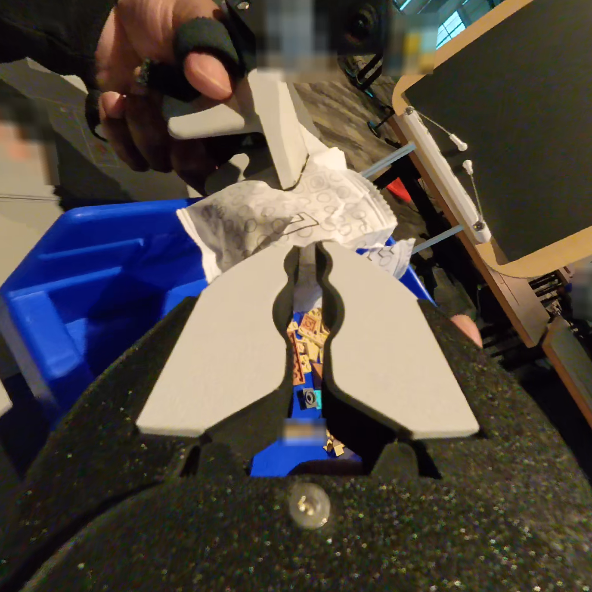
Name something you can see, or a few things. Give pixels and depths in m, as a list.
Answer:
- white paper lego bag [288, 221]: 0.134 m
- black-topped wooden table [565, 122]: 0.370 m
- blue bin [82, 279]: 0.180 m

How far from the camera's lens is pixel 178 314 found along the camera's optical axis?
9.1 cm

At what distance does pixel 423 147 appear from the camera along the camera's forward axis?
43.8 centimetres

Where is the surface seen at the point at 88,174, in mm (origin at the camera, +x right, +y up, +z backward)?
(-160, 96, -265)

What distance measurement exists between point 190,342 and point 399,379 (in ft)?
0.156

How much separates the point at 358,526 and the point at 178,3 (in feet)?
0.750

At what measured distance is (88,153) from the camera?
273mm

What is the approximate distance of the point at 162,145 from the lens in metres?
0.197

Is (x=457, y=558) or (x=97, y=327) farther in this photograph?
(x=97, y=327)

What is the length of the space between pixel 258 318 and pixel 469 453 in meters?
0.053

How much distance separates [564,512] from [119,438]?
0.074 metres

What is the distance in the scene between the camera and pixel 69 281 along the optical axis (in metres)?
0.175

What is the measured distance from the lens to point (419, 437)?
65 millimetres

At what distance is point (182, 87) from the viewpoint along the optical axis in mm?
170

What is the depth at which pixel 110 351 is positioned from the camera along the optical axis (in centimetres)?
22.2

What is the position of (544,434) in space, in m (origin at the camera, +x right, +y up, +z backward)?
(0.046, -0.025, -0.065)
